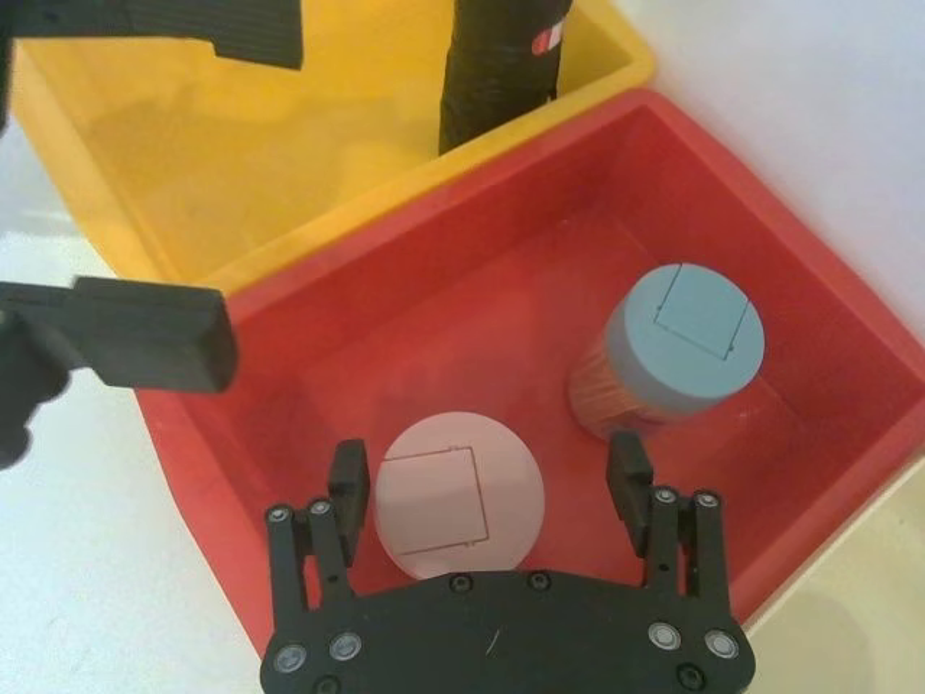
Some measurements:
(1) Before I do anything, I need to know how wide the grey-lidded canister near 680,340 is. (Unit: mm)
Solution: 46 mm
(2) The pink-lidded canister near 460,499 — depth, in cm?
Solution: 16.1 cm
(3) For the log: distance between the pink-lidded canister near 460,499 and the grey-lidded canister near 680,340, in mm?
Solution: 89 mm
